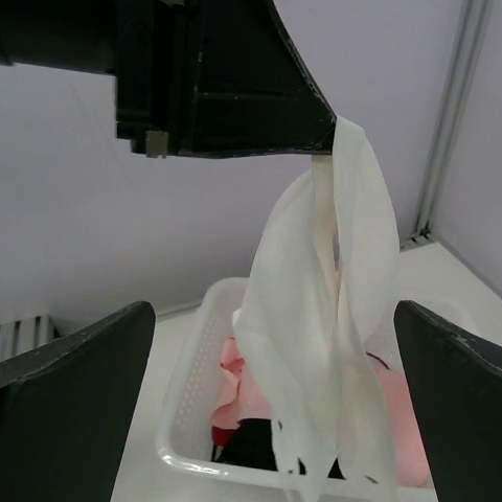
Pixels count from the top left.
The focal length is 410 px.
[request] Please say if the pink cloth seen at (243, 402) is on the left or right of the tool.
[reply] left
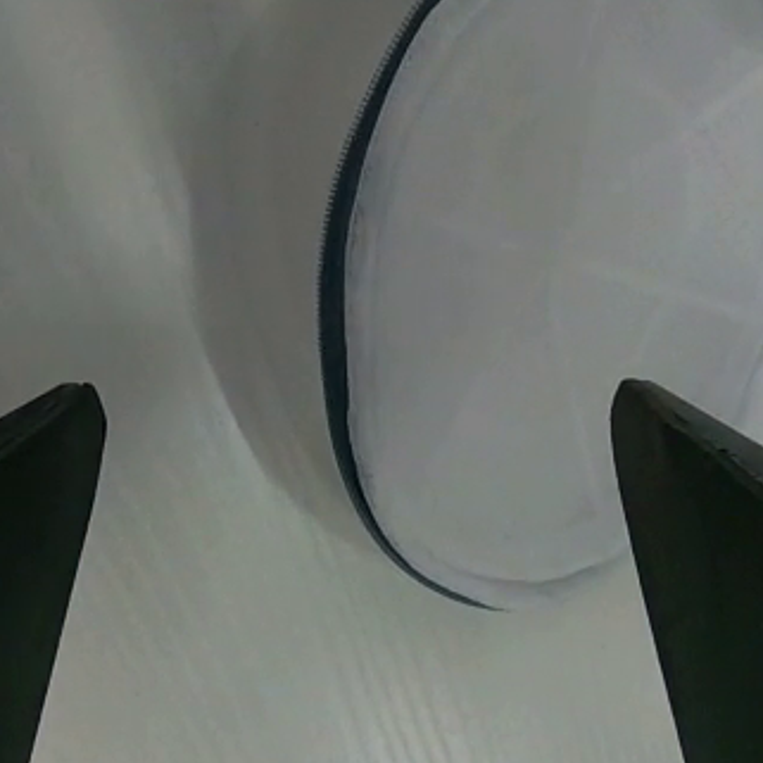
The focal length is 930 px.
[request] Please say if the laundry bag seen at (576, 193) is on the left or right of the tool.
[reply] right
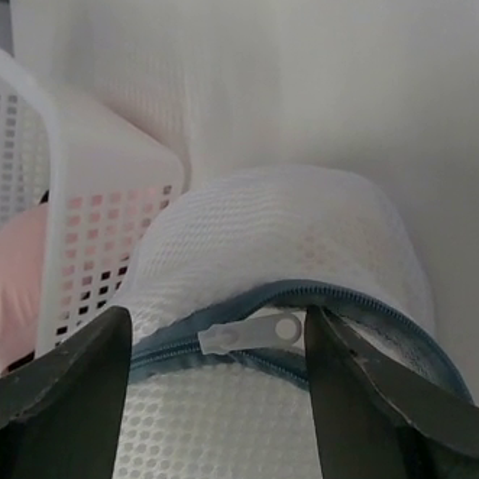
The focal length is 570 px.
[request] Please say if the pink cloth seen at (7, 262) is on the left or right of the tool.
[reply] left
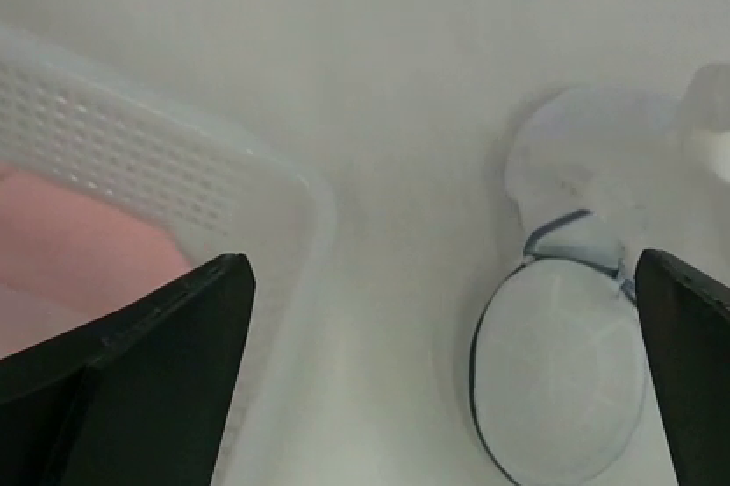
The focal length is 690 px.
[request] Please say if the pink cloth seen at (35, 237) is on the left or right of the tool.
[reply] left
